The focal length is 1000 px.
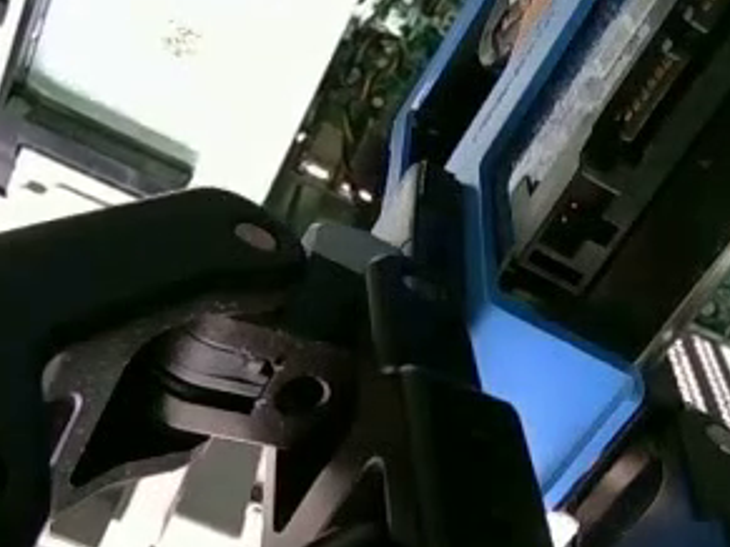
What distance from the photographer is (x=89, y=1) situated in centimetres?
28.3

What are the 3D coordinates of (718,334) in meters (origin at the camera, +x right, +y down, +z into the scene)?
(0.173, 0.030, 0.473)

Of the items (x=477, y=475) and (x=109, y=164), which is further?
(x=109, y=164)

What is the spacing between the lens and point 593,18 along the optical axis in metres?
0.147

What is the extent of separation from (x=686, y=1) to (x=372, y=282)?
0.054 m

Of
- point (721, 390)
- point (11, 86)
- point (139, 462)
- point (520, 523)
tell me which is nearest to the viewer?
point (520, 523)

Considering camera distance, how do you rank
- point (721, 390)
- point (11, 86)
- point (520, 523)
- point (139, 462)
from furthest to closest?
point (721, 390)
point (11, 86)
point (139, 462)
point (520, 523)

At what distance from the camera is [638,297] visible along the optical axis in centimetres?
13.9

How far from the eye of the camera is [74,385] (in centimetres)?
9.0

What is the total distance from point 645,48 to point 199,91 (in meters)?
0.187

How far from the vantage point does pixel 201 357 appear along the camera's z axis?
0.106 meters

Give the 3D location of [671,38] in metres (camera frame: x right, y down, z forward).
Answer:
(0.040, -0.030, 0.127)

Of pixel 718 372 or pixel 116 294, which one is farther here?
pixel 718 372

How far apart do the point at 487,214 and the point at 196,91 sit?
163 mm

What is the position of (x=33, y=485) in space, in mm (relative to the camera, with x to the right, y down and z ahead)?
(-23, 15, 72)

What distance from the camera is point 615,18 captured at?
5.50 inches

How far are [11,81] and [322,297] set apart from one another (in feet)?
0.672

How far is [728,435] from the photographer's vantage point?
0.126 metres

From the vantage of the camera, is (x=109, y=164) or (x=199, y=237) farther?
(x=109, y=164)

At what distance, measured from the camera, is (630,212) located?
0.135 meters

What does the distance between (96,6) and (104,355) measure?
214 millimetres

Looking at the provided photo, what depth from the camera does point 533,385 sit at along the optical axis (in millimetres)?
137
